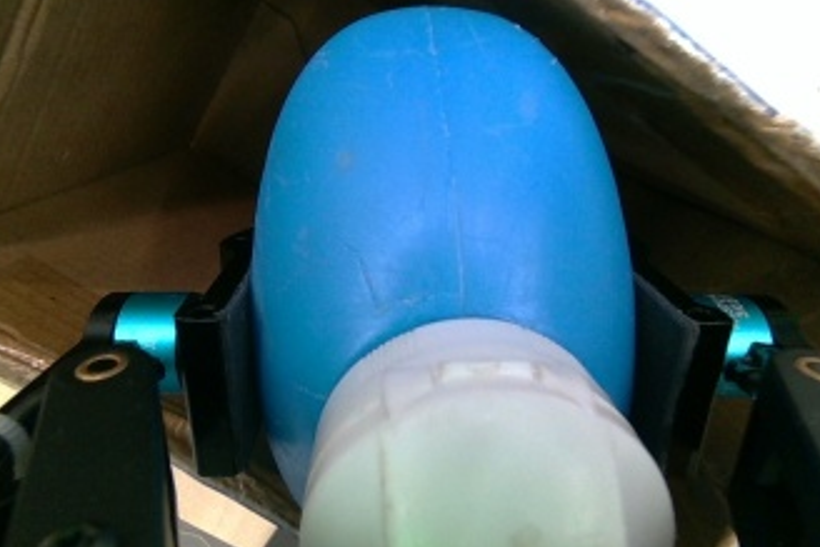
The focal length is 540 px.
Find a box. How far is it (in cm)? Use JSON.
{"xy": [23, 233], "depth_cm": 12.2}
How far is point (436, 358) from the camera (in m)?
0.060
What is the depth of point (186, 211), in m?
0.183
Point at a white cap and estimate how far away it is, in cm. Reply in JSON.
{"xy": [481, 455], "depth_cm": 5.1}
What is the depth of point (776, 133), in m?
0.073
